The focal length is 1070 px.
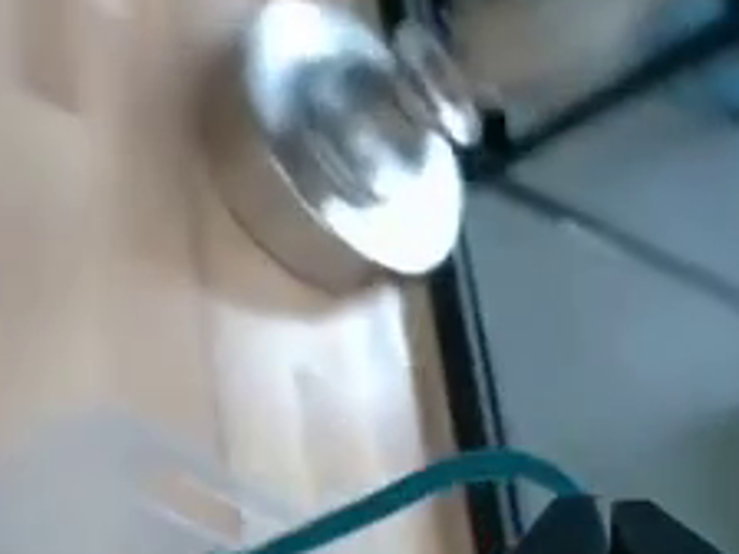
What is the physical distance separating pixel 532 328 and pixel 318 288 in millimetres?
1807

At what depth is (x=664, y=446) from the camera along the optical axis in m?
2.498

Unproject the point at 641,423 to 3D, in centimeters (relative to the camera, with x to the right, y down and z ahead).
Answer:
(64.0, 34.3, 245.1)

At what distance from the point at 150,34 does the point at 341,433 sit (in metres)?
0.180

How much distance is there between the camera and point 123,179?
421 mm

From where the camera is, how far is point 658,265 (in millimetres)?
2846

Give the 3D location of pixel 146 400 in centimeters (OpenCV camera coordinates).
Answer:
(-7.6, 4.4, 38.7)

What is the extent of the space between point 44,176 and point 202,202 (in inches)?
2.71

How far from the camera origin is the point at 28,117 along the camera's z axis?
402 mm

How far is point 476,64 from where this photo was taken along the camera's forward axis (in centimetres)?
43.1

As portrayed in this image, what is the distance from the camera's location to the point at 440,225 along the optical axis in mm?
500

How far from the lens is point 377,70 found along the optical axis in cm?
48.3

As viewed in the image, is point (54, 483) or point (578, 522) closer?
point (578, 522)

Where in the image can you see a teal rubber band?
[331, 525]

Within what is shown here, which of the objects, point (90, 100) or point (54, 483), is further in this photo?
point (90, 100)

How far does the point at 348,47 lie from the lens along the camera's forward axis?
49.4 cm

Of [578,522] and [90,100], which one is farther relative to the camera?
[90,100]

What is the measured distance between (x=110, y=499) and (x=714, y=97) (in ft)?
12.012
